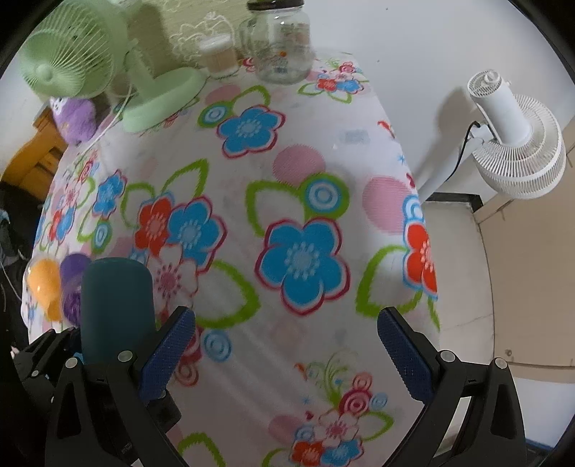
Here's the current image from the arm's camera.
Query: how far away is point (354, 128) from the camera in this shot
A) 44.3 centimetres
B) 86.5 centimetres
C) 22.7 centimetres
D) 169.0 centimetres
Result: C
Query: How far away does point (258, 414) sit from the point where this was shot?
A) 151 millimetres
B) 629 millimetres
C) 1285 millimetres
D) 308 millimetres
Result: A
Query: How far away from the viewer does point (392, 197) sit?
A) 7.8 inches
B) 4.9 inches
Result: A
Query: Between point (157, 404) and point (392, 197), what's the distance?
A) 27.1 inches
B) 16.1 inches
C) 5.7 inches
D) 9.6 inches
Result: D
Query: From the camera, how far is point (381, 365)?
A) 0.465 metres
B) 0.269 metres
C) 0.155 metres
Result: C
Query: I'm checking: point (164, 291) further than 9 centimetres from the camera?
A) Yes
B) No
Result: A
